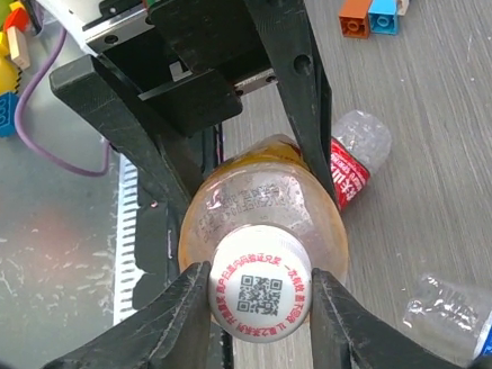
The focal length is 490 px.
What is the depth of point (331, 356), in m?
0.098
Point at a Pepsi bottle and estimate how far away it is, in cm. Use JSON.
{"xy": [467, 322], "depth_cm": 37.5}
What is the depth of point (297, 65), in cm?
21.5
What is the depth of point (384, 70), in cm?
55.5
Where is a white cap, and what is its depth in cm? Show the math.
Position in the image: (258, 293)
Edges: (260, 225), (260, 342)
Apparent size = 342 - 225 = 117 px
True size ≈ 3.3 cm
Distance = focal length * true size / apparent size = 490 * 3.3 / 117 = 13.8 cm
